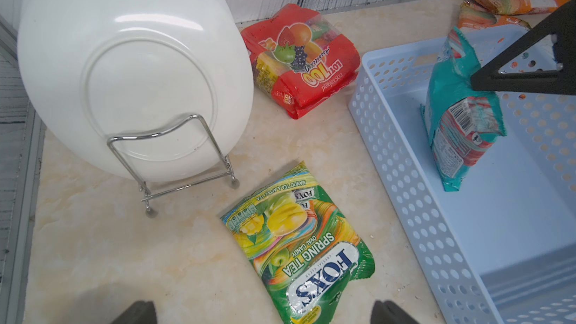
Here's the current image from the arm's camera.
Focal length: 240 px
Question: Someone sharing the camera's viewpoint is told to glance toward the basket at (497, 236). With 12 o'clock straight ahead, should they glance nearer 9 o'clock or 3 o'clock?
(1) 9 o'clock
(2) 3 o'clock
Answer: 2

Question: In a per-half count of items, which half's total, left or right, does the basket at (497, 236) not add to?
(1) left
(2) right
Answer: 1

